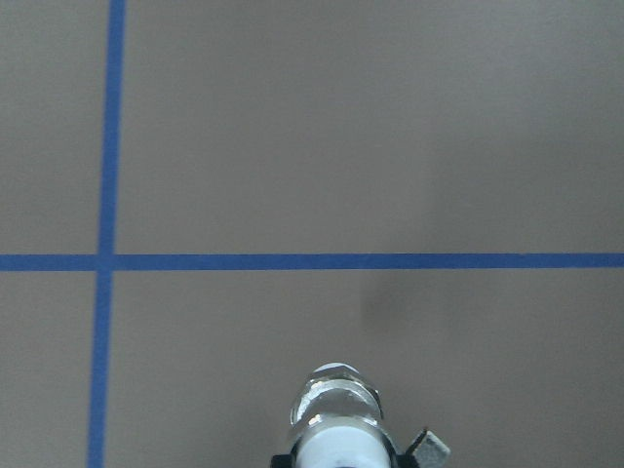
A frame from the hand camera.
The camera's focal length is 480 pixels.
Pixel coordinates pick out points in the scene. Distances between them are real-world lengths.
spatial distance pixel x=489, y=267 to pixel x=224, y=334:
18.7 cm
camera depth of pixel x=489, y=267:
33.6 cm
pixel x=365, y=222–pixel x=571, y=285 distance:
15.6 cm
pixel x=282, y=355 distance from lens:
31.4 cm
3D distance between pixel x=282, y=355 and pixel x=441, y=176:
16.3 cm
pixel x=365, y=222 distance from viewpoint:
32.5 cm
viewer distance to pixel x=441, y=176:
33.4 cm
